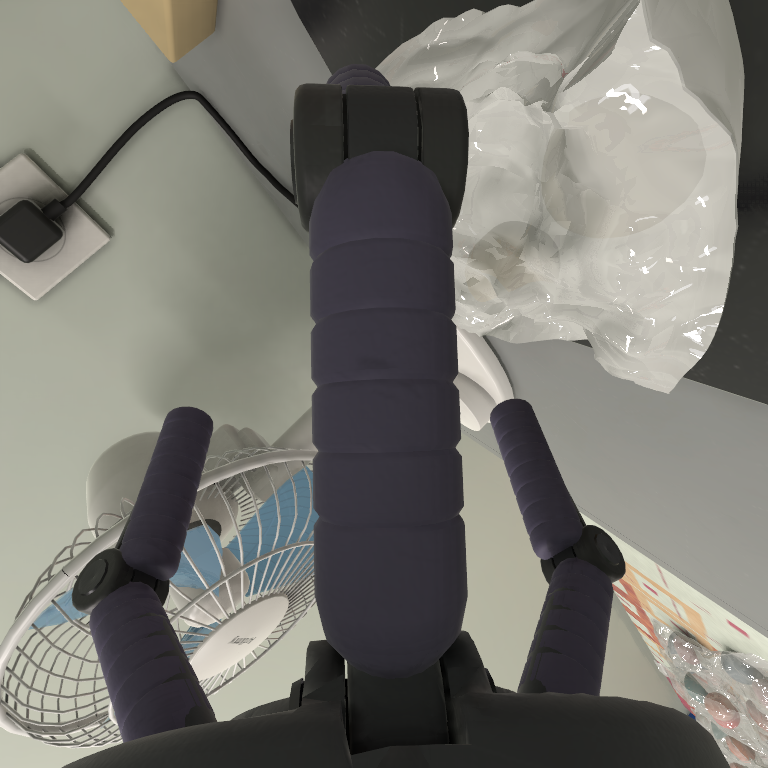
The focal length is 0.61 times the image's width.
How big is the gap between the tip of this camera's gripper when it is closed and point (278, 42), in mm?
202

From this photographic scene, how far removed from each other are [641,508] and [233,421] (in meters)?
0.411

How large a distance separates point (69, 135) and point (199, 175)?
10.2 centimetres

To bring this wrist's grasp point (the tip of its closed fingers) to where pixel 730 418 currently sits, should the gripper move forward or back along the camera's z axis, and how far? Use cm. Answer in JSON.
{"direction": "forward", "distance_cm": 6.1}

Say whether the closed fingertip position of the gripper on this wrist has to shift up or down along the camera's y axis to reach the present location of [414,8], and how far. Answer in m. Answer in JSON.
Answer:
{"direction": "up", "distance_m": 0.094}

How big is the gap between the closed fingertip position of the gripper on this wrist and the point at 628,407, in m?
0.180

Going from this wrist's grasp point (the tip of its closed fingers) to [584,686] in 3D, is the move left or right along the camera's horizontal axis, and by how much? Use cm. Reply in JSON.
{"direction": "right", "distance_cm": 4.4}

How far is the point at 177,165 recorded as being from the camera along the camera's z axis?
1.423 ft

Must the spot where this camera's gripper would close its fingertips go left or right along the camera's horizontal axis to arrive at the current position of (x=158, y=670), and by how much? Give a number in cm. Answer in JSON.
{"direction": "left", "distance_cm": 3.3}

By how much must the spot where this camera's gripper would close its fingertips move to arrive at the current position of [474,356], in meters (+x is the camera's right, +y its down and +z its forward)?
(0.069, -0.007, 0.192)

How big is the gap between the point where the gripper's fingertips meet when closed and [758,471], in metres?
0.190

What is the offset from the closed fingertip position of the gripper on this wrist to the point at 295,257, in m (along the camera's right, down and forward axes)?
(-0.088, -0.125, 0.384)

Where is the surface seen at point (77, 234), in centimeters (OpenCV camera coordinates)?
(-26.2, -12.8, 40.7)

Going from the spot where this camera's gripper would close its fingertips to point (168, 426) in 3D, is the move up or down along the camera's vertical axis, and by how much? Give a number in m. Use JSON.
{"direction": "down", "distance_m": 0.023}

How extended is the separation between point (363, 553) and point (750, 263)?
125 millimetres

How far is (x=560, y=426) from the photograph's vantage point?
13.41 inches

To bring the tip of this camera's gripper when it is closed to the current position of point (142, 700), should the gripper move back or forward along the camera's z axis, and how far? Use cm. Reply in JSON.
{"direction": "back", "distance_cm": 4.8}

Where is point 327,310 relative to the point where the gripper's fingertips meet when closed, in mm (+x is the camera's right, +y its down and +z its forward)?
(3, 5, -89)

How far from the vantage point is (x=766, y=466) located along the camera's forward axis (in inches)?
7.76

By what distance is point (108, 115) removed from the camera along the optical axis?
15.67 inches
